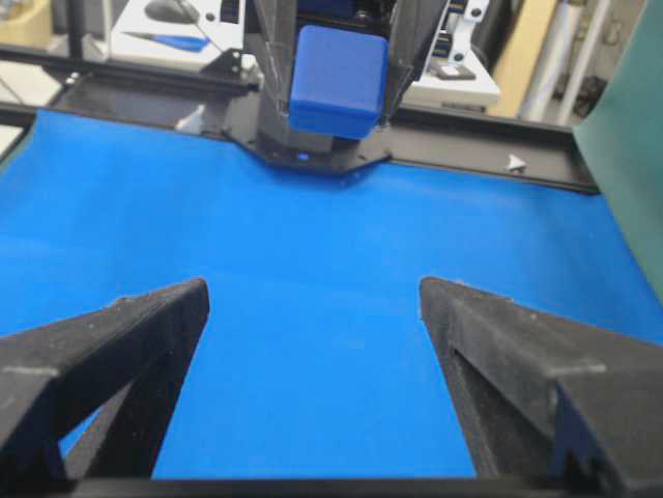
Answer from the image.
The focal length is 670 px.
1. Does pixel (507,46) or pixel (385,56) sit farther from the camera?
pixel (507,46)
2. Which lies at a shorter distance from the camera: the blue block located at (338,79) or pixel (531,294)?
the blue block located at (338,79)
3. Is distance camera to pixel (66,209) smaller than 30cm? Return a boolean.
false
